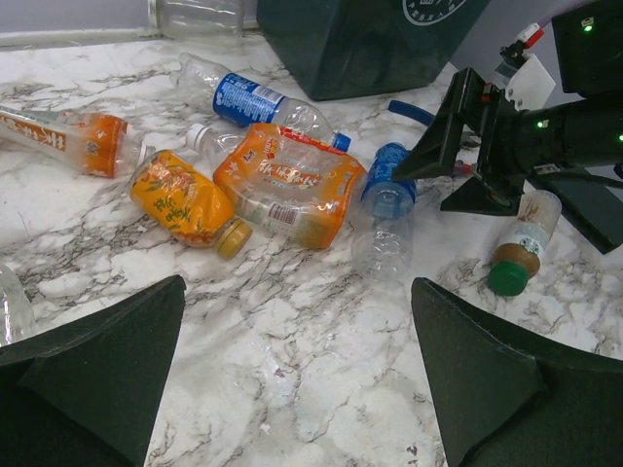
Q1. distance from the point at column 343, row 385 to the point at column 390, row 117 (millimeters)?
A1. It comes to 414 millimeters.

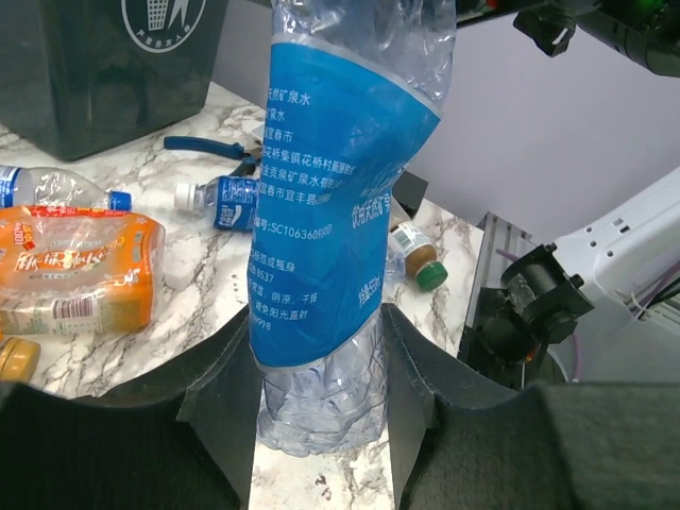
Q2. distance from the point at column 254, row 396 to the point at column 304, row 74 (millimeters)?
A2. It comes to 89 millimeters.

